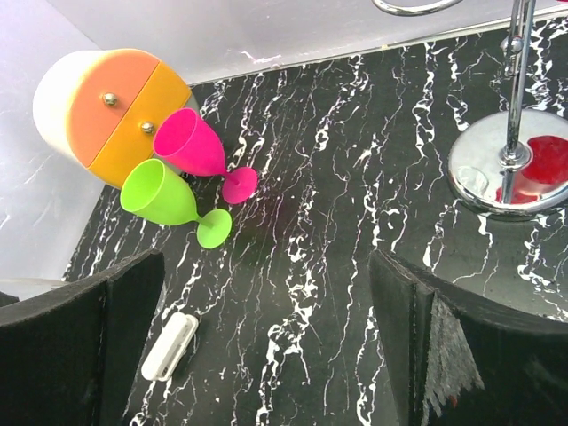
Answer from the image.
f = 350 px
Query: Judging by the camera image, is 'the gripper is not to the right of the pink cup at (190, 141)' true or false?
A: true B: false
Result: B
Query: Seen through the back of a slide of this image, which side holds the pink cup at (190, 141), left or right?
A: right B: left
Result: A
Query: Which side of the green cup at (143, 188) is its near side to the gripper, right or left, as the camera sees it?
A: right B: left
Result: A
